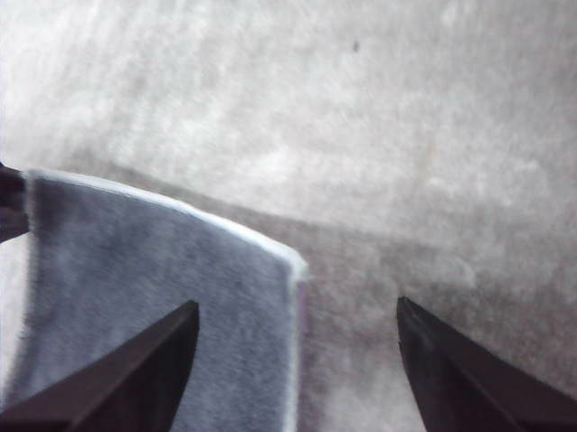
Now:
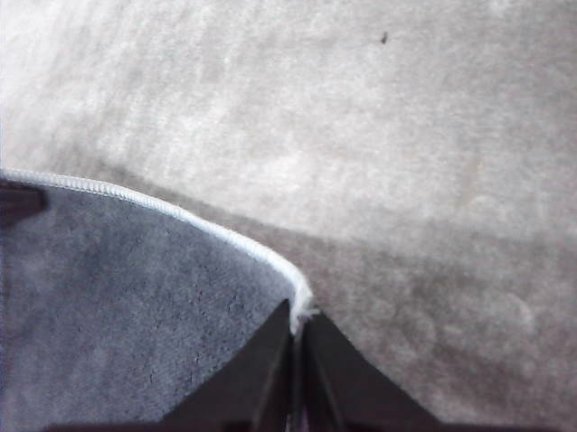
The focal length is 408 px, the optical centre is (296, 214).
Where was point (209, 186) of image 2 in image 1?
[209, 181]
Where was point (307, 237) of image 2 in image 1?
[295, 221]
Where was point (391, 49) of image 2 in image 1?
[361, 56]
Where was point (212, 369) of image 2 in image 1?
[217, 337]
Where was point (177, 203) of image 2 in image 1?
[180, 198]
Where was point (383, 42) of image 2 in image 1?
[354, 50]
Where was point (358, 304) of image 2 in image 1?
[337, 274]
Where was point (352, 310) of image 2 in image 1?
[331, 280]
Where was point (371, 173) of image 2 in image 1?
[346, 163]
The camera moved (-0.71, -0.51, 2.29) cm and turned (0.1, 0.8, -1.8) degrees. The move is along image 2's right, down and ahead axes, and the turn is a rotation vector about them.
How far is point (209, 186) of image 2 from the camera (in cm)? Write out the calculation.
Match in image 1: (209, 181)
Lens distortion: small
With the camera's turn undone = (209, 181) rotated by (-0.1, -0.8, 1.8) degrees = (204, 179)
Shift in y = 179 − 186 = -7 px, too small to triangulate
Estimated depth ≈ 18.5 cm
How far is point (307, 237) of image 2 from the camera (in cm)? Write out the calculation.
Match in image 1: (295, 221)
Lens distortion: small
With the camera's turn undone = (295, 221) rotated by (-0.1, -0.8, 1.8) degrees = (289, 222)
Shift in x = 289 − 307 = -18 px
Pixels from centre = 289 − 296 = -7 px
Depth = (focal length × move right − pixels from centre × move ahead) / shift = (408 × (-0.71) − (-7) × 2.29) / (-18) = (-289.68 − (-16.03)) / (-18) = -273.65 / (-18) = 15.2 cm
